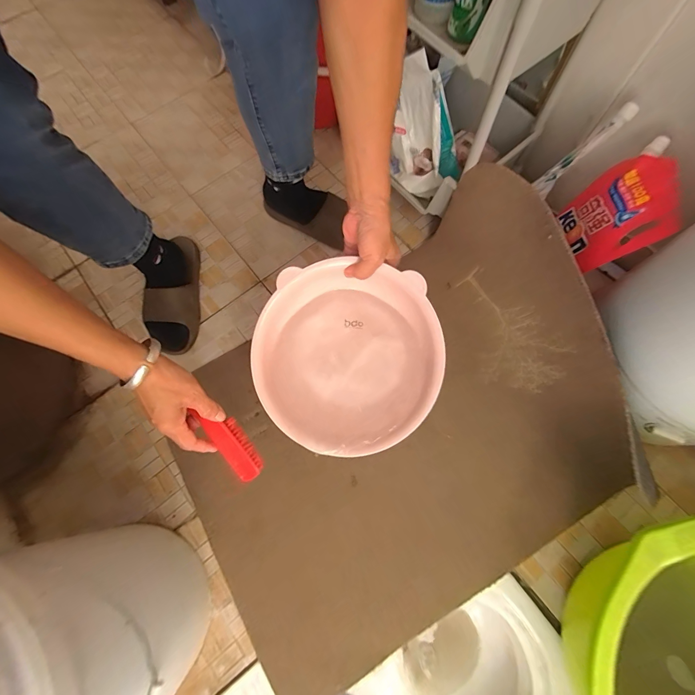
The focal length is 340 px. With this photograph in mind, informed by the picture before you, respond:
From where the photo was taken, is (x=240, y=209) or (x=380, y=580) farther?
(x=240, y=209)

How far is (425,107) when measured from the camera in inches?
22.22

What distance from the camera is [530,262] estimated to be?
0.537 metres

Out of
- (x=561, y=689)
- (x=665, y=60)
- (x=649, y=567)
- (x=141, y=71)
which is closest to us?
(x=649, y=567)

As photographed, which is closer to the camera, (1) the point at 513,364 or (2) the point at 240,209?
(1) the point at 513,364

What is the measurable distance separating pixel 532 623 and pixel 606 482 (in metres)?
0.243

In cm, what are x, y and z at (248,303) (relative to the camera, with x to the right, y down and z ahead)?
(-20.4, -9.1, 70.1)

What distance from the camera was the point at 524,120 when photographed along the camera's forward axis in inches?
23.58

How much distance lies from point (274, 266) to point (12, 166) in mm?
436

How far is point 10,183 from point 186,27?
82.1 cm

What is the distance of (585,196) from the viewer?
55.3cm

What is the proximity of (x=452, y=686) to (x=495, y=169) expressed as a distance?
827 millimetres

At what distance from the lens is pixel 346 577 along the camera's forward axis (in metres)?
0.558

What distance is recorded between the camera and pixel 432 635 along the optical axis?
611 mm

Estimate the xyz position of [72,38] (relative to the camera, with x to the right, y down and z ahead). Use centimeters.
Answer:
(-67.7, -76.0, 84.1)

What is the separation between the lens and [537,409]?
0.612 metres

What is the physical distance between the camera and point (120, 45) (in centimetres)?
84.9

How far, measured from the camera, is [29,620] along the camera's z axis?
0.270 metres

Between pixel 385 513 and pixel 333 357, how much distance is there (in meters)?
0.283

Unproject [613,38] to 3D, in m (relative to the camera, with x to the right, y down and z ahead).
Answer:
(0.353, -0.411, 0.454)

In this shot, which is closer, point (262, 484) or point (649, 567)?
point (649, 567)

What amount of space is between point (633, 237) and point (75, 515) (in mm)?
965

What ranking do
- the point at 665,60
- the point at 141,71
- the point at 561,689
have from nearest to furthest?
1. the point at 561,689
2. the point at 665,60
3. the point at 141,71
